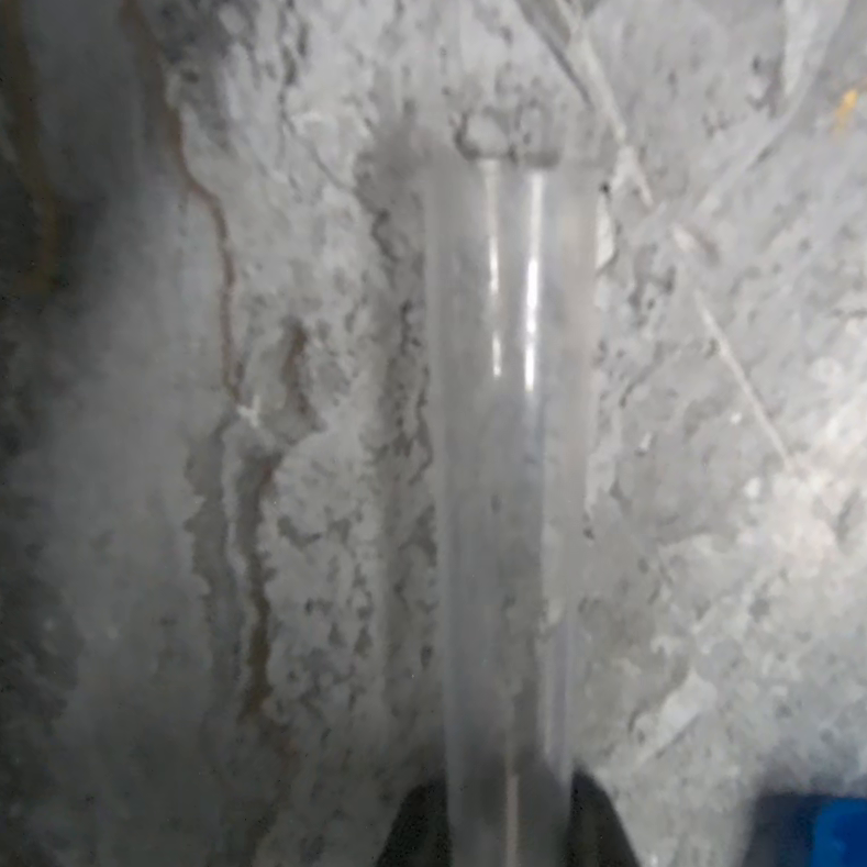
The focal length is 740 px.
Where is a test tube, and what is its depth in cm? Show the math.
Position in the image: (508, 745)
Edges: (440, 637), (577, 637)
Size in pixels = 577 − 440 = 137 px
Real size ≈ 1.5 cm
Depth = focal length × real size / size in pixels = 740 × 1.5 / 137 = 8.1 cm
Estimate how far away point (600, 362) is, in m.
0.072
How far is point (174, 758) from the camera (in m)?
0.092
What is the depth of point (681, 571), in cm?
8.0
